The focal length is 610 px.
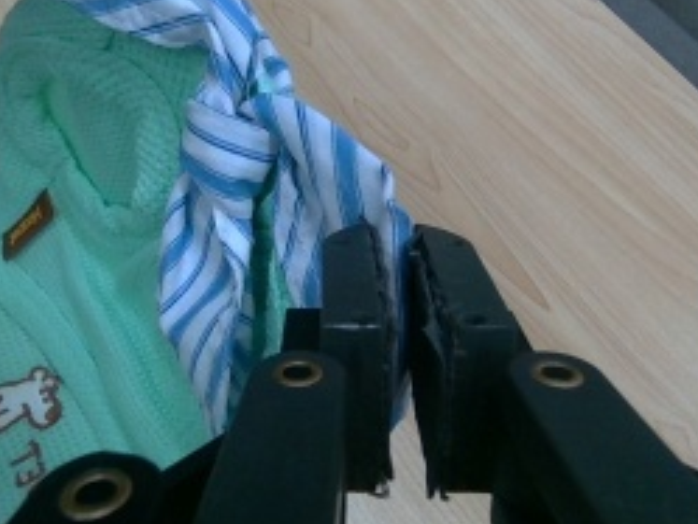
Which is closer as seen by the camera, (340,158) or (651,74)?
(340,158)

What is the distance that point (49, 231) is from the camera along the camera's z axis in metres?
0.217

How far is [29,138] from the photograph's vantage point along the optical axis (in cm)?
18.2

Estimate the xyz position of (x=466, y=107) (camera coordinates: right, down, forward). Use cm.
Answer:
(6.0, -7.8, 30.6)

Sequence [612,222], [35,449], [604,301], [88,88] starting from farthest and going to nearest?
[612,222] → [604,301] → [35,449] → [88,88]

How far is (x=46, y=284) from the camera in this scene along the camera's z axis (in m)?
0.216

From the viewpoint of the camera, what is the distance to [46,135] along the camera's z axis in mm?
178

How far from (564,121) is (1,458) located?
29.0 cm

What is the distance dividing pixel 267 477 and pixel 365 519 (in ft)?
0.575

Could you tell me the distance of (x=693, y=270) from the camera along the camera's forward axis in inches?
11.57

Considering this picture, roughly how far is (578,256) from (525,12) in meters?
0.156

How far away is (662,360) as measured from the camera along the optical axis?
10.57 inches

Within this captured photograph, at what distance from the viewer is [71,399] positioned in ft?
0.674

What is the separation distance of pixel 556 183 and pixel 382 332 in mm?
250

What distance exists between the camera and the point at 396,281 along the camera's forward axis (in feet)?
0.301

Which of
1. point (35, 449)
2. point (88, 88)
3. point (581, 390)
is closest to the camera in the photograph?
point (581, 390)

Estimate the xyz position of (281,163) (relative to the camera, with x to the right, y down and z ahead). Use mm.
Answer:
(-11, -16, 101)

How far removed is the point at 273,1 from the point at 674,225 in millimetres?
232

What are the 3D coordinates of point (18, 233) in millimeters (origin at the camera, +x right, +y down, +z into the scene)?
(-121, -10, 220)

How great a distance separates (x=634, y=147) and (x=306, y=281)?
0.918ft

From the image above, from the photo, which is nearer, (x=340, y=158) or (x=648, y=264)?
(x=340, y=158)

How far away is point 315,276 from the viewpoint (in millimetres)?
98

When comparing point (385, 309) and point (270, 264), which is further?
point (270, 264)
